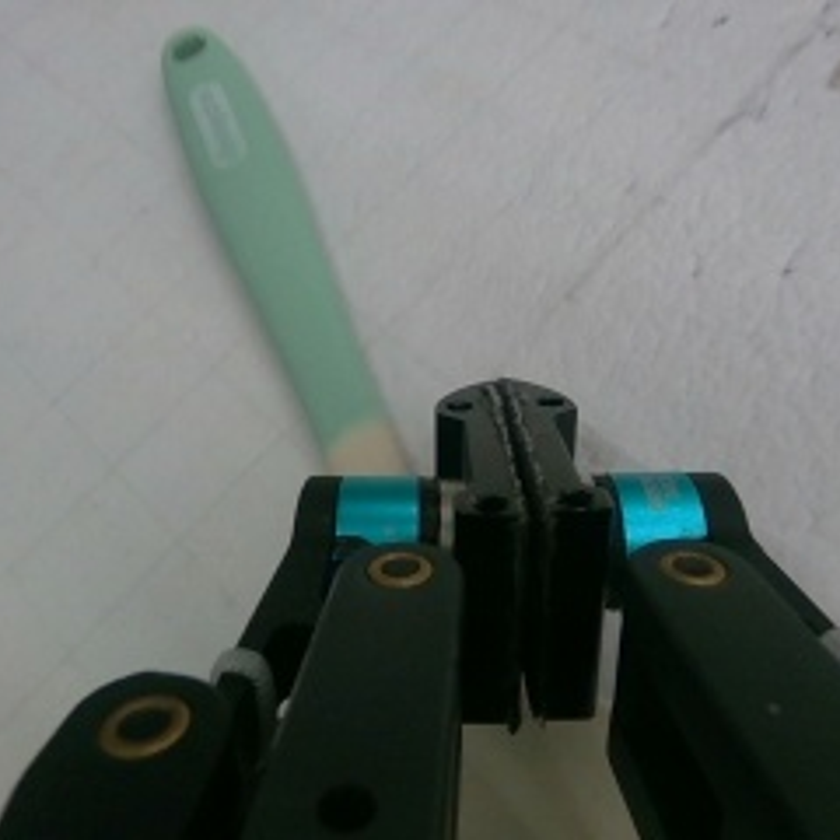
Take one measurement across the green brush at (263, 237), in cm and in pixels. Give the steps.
True size ~ 1.8 cm
Opposite edges: (225, 253), (313, 218)
Apparent size = sqrt((313 - 225)**2 + (253 - 218)**2) = 95 px
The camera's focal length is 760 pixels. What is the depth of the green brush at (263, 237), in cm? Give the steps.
Distance from the camera = focal length * true size / apparent size = 760 * 1.8 / 95 = 14.4 cm
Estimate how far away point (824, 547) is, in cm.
10.1
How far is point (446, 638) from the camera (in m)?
0.061
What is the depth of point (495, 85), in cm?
14.8
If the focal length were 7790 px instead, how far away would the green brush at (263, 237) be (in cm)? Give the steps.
Distance from the camera = focal length * true size / apparent size = 7790 * 1.8 / 95 = 147.6 cm
